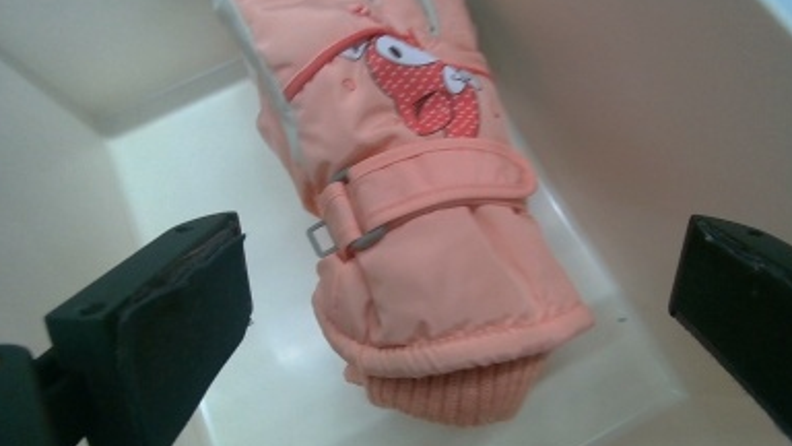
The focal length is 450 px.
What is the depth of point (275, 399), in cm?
20.5
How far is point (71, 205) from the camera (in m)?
0.201
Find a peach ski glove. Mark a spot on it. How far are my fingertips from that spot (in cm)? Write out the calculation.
Where the fingertips would meet: pixel (469, 271), depth ≈ 11.4 cm
Peach ski glove: pixel (427, 232), depth ≈ 13.0 cm
Ahead = object depth - fingertip depth = 13.0 - 11.4 = 1.6 cm
Right of the fingertips ≈ -1.1 cm
Down from the fingertips ≈ -1.0 cm
Straight-line distance = √(ahead² + right² + down²) = √(1.6² + (-1.1)² + (-1.0)²) = 2.2 cm
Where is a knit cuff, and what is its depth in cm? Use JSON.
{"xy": [454, 391], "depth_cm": 13.4}
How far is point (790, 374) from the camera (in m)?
0.067
